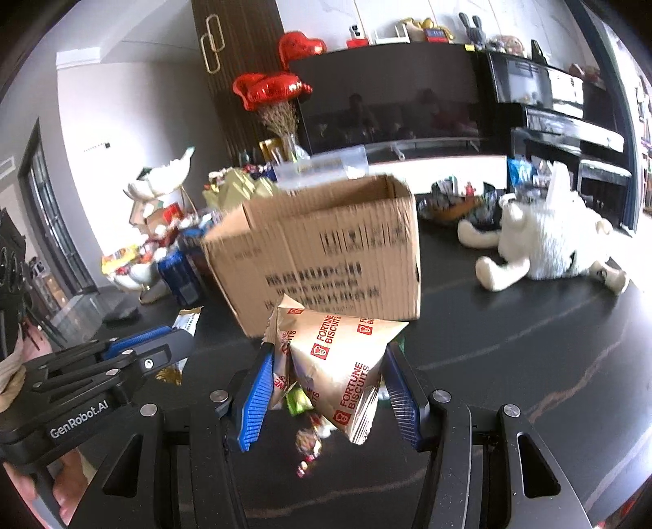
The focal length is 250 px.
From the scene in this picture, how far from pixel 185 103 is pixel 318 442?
3745mm

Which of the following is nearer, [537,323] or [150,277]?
[537,323]

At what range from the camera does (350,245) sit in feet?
0.79

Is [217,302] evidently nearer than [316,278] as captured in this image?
No

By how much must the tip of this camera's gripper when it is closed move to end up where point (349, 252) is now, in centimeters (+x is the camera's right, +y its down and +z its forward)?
(1.8, -6.3, 11.5)

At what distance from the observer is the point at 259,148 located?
156.6cm

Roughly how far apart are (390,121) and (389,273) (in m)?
1.52

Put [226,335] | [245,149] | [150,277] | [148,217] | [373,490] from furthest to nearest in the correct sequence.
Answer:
1. [148,217]
2. [245,149]
3. [150,277]
4. [226,335]
5. [373,490]

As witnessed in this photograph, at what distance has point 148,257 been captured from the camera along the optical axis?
0.43m

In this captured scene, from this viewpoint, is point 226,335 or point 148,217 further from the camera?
point 148,217

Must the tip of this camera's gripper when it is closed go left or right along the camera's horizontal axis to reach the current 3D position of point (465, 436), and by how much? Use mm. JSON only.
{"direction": "right", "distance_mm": 36}

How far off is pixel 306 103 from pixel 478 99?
1.15m

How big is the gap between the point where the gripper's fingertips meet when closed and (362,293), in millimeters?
150

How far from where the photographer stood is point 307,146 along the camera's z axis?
149.0 centimetres

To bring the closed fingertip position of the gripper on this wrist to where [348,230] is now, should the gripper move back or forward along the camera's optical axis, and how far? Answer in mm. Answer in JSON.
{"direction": "forward", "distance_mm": 102}

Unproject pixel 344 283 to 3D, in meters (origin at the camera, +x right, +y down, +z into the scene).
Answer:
(0.015, 0.004, 0.267)

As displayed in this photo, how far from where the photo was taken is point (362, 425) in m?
0.10

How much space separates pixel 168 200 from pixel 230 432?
293.8cm

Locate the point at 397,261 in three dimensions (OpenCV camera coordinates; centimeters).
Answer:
(6.8, -1.9, 24.7)

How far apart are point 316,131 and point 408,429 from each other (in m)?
1.71

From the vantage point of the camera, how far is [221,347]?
0.33 metres

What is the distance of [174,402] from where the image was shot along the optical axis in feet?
0.85

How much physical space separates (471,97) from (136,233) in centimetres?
300.5

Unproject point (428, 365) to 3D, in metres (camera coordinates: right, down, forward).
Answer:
(0.105, 0.091, 0.242)

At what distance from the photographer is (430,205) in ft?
1.64

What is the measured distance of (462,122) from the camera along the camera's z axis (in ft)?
4.08

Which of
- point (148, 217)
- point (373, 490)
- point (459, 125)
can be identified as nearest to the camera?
point (373, 490)
